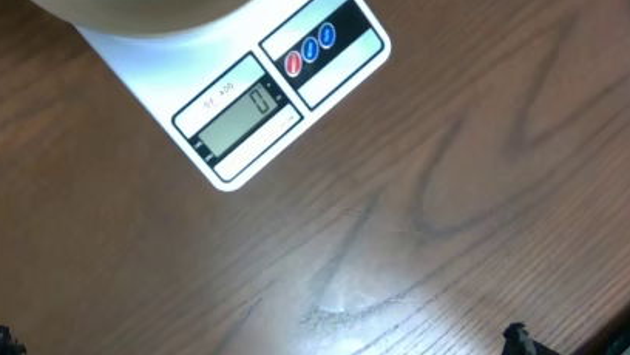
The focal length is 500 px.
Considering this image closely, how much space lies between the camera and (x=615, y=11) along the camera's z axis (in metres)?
0.390

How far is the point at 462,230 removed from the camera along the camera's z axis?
1.209 feet

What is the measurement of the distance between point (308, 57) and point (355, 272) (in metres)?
0.149

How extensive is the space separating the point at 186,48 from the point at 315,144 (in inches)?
4.17

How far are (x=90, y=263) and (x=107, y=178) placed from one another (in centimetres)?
5.7

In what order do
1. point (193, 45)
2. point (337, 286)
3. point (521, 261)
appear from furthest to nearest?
point (521, 261) > point (337, 286) > point (193, 45)

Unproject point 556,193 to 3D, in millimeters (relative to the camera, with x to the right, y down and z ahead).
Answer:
(175, 12, 383)

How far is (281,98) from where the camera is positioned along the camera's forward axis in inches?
12.75

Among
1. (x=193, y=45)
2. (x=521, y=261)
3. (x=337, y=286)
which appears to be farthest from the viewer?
(x=521, y=261)

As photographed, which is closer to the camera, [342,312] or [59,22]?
[59,22]

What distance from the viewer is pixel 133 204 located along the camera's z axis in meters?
0.320

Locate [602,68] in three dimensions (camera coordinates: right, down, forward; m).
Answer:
(0.209, -0.080, 0.389)

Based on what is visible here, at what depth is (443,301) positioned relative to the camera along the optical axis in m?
0.367

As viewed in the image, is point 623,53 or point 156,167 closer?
point 156,167

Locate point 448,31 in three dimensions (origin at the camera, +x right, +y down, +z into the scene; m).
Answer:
(0.092, -0.102, 0.364)

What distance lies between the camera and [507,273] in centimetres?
37.7

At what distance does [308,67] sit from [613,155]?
0.241 meters

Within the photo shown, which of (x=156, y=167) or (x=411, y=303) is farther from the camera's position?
(x=411, y=303)

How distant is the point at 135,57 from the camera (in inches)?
11.74

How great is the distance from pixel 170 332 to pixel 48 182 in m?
0.127

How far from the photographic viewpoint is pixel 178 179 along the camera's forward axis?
12.84 inches

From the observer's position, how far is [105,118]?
1.036 feet

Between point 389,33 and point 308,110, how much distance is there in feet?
0.272
